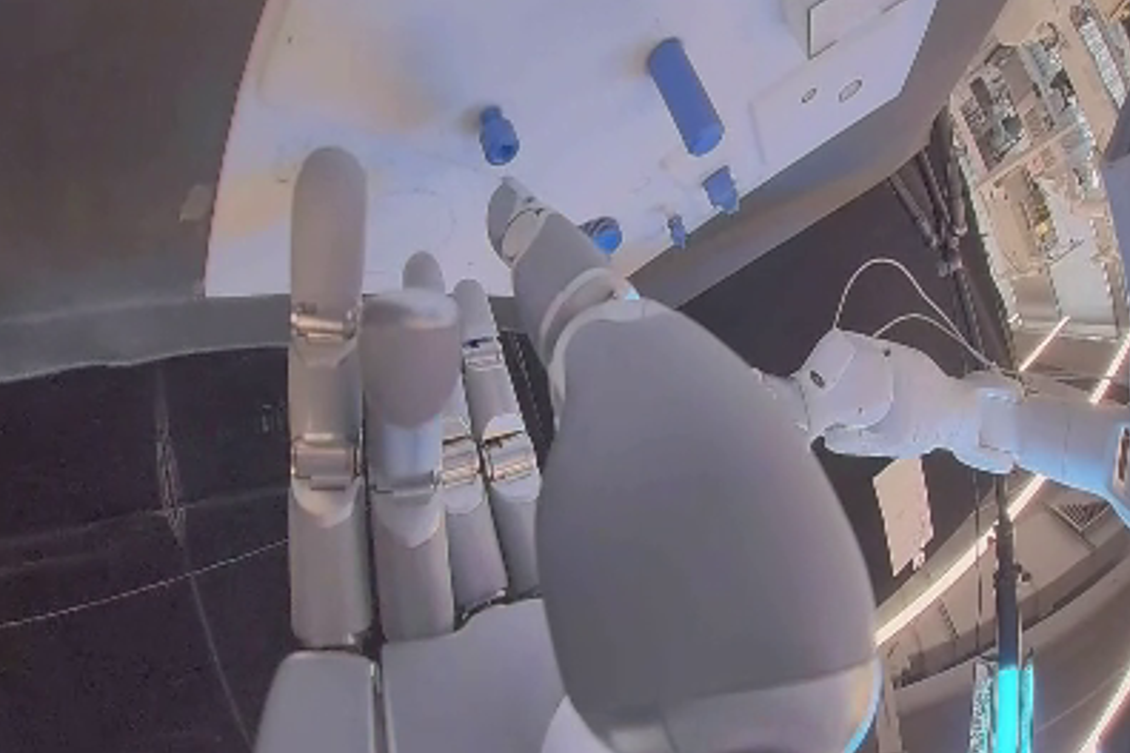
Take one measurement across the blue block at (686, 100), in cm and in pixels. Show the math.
Physical size ≈ 4.3 cm
Edges: (659, 46), (711, 151)
Size in the image = sqrt((711 - 659)^2 + (151 - 46)^2) = 117 px
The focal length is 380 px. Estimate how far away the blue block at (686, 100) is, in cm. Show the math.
Depth = focal length * physical size / size in the image = 380 * 4.3 / 117 = 14.0 cm
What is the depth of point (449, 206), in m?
0.192
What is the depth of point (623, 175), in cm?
24.2
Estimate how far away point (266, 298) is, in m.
0.173
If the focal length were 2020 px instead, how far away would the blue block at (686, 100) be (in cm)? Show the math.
Depth = focal length * physical size / size in the image = 2020 * 4.3 / 117 = 74.2 cm
